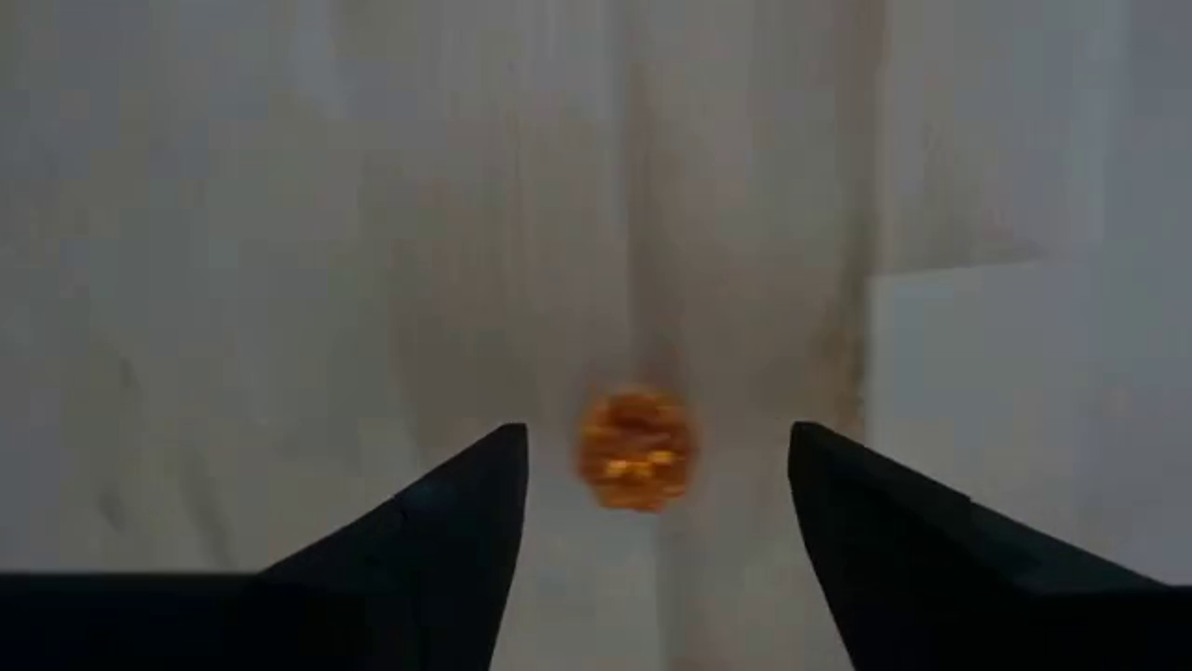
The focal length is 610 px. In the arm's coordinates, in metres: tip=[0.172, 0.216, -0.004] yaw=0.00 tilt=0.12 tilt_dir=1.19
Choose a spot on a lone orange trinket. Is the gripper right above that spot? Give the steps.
Lone orange trinket: at (636, 448)
Where the gripper would land: (658, 430)
Offset right in the image ≈ -0.004 m
Offset up in the image ≈ -0.003 m
Image right, in the arm's axes = (cos(yaw), sin(yaw)) = (cos(0.00), sin(0.00)) = (1.000, 0.000)
Image up, in the arm's axes = (-sin(yaw), cos(yaw)) = (0.000, 1.000)
Move = offset right × image right + offset up × image up = -0.004 × (1.000, 0.000) + (-0.003) × (0.000, 1.000) = (-0.004, -0.003) m
Goal = tip + move = (0.172, 0.216) + (-0.004, -0.003) = (0.168, 0.213) m
Distance to move = √((-0.004)² + (-0.003)²) = 0.005 m
Lined up (within 0.02 m)? 0.005 < 0.02, so yes
